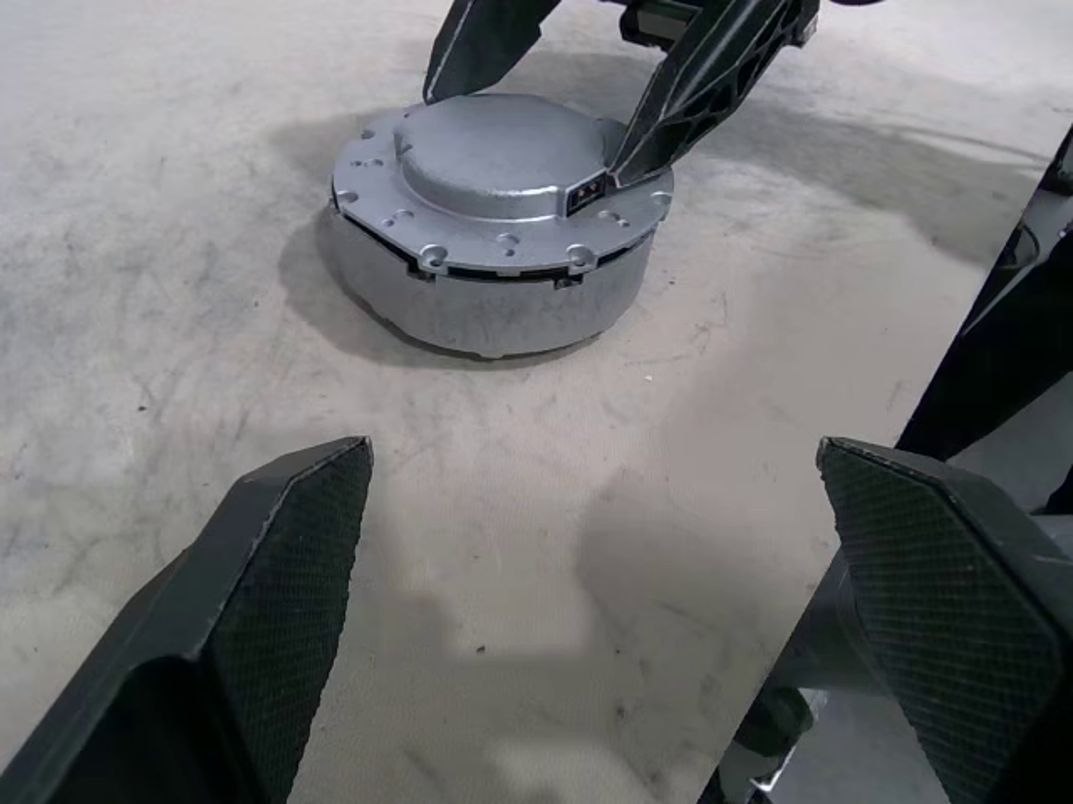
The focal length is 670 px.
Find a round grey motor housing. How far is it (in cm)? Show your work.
Location: (482, 233)
Edge pixels: (334, 174), (642, 269)
Span in the image = √((642 - 334)² + (269 - 174)²) = 322 px
Actual span ≈ 8.8 cm
Distance = focal length · actual span / span in the image = 670 · 8.8 / 322 = 18.3 cm
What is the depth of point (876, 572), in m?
0.089
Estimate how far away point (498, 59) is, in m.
0.221
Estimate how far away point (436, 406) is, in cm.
17.2
